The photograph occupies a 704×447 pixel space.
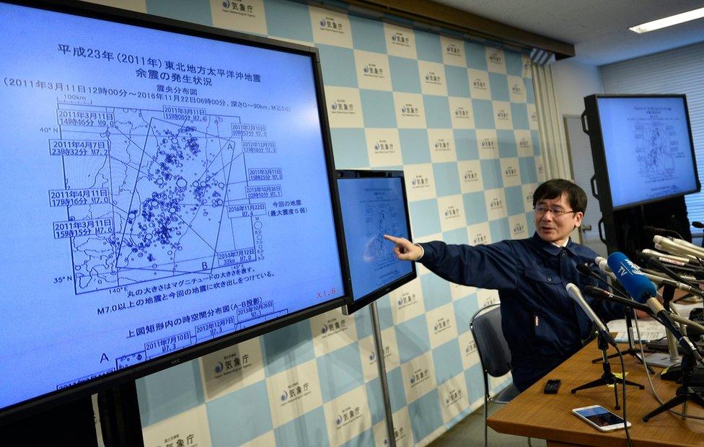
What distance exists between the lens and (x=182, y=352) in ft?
3.95

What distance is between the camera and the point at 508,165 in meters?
4.44

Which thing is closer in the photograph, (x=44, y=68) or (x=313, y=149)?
(x=44, y=68)

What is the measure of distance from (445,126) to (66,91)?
2.99 m

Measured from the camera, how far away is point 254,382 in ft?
7.64

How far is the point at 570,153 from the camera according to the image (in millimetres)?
5582

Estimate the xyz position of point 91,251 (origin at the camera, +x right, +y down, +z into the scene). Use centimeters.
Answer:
(-53, 6, 106)

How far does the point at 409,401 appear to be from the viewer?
3.19 metres

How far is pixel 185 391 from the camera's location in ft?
6.84

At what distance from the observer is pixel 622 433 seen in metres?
1.35

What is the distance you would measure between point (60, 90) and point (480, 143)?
3.46 meters

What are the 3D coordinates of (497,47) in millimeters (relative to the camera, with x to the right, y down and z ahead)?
(1250, -1511, 4492)

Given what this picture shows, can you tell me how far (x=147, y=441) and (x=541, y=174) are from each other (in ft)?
13.4

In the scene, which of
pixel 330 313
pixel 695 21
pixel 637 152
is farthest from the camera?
pixel 695 21

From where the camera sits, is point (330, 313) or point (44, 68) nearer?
point (44, 68)

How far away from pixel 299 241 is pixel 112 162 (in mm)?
590

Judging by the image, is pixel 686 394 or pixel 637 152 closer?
pixel 686 394

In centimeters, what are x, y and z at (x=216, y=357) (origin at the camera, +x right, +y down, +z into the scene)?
(-57, 57, 220)

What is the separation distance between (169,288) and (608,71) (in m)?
6.95

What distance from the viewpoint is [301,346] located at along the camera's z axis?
2.57 m

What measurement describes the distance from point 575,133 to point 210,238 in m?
5.44

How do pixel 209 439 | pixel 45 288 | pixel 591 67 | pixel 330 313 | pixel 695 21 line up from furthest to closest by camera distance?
pixel 591 67 > pixel 695 21 > pixel 330 313 > pixel 209 439 > pixel 45 288

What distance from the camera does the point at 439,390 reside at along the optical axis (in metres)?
3.46
